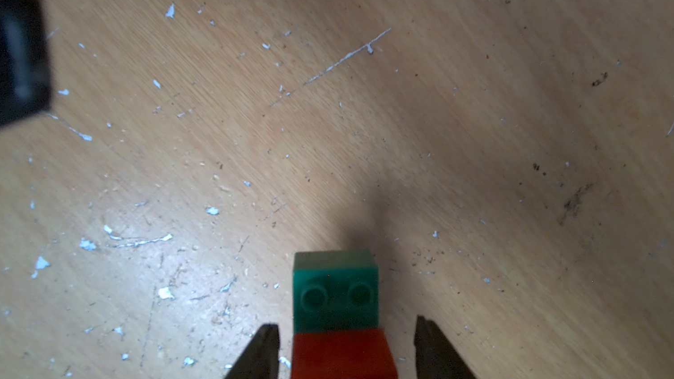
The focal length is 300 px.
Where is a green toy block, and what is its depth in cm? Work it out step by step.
Position in the image: (335, 277)
Endpoints: (293, 292), (377, 289)
Size in pixels = sqrt((377 - 293)^2 + (292 - 289)^2) = 84 px
Physical size: about 2.7 cm
Depth = focal length * physical size / size in pixels = 300 * 2.7 / 84 = 9.6 cm
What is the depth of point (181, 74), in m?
0.169
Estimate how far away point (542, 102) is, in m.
0.195
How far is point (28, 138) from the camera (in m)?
0.163
